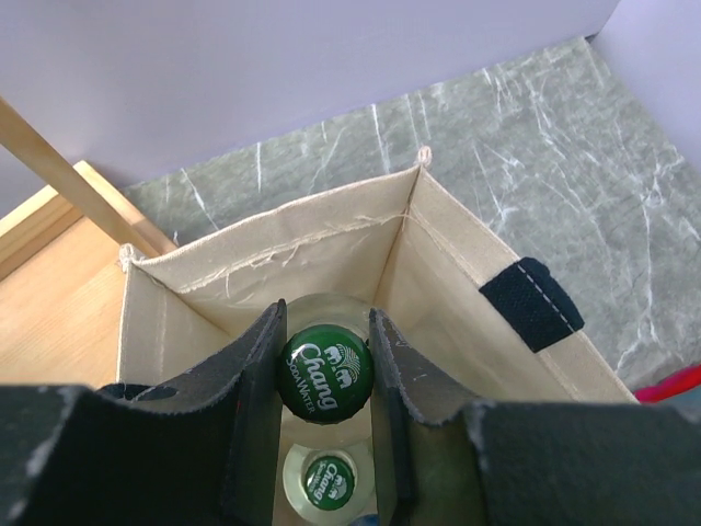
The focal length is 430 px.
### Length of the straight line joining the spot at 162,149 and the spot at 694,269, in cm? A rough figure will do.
60 centimeters

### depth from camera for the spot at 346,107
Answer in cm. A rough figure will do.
52 centimeters

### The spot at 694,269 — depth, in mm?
472 millimeters

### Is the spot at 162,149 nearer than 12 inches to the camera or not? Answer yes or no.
no

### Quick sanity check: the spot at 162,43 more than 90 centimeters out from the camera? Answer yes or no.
no

